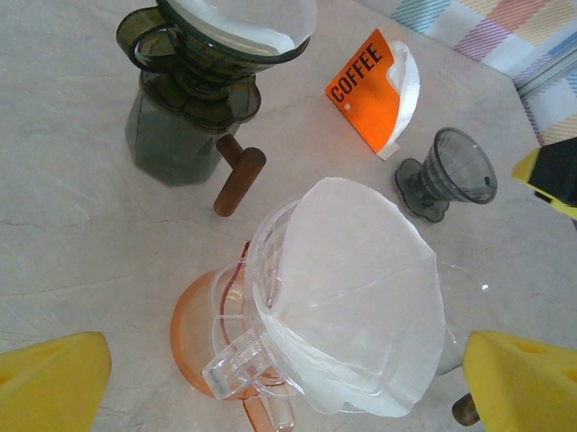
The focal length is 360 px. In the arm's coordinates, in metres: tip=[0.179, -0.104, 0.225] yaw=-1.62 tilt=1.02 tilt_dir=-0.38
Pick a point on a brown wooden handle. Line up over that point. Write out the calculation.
Brown wooden handle: at (247, 162)
Going straight down, the gripper lands at: (205, 370)
Gap right in the picture ~ 0.033 m
Gap up in the picture ~ 0.151 m
Picture right, in the arm's axes = (cos(yaw), sin(yaw)) = (cos(-1.62), sin(-1.62)) = (-0.049, -0.999)
Picture up, in the arm's axes = (-sin(yaw), cos(yaw)) = (0.999, -0.049)
Move = gap right * picture right + gap up * picture up = 0.033 * (-0.049, -0.999) + 0.151 * (0.999, -0.049) = (0.149, -0.040) m
Target = tip + move = (0.179, -0.104) + (0.149, -0.040) = (0.328, -0.144) m
Distance to move = sqrt(0.149**2 + (-0.040)**2) = 0.154 m
Lined up before moving (within 0.02 m)? 0.154 >= 0.02, so no
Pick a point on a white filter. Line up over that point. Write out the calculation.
White filter: at (388, 323)
Going straight down, the gripper lands at: (205, 370)
Gap right in the picture ~ 0.080 m
Gap up in the picture ~ 0.022 m
Picture right, in the arm's axes = (cos(yaw), sin(yaw)) = (cos(-1.62), sin(-1.62)) = (-0.049, -0.999)
Picture up, in the arm's axes = (-sin(yaw), cos(yaw)) = (0.999, -0.049)
Move = gap right * picture right + gap up * picture up = 0.080 * (-0.049, -0.999) + 0.022 * (0.999, -0.049) = (0.018, -0.081) m
Target = tip + move = (0.179, -0.104) + (0.018, -0.081) = (0.197, -0.185) m
Distance to move = sqrt(0.018**2 + (-0.081)**2) = 0.083 m
Lined up before moving (within 0.02 m)? 0.083 >= 0.02, so no
